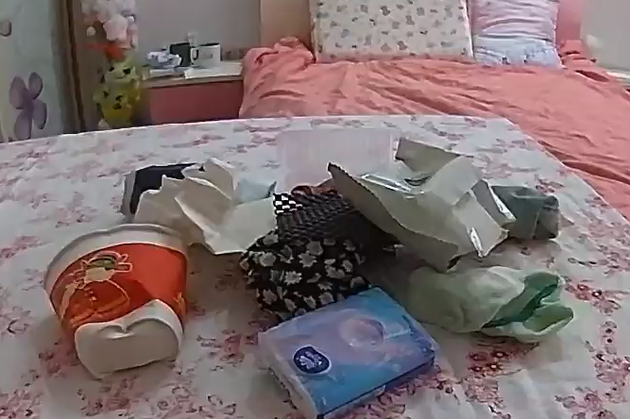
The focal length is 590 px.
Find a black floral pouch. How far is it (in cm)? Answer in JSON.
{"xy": [303, 261], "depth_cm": 31.1}
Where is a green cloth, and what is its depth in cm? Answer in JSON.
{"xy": [489, 299], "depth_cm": 30.8}
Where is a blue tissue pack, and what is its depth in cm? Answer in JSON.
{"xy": [347, 353], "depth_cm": 27.5}
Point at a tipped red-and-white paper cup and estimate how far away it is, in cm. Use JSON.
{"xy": [116, 299], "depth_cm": 28.3}
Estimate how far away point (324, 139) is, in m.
0.61
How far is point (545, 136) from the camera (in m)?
1.55
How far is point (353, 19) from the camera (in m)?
2.20
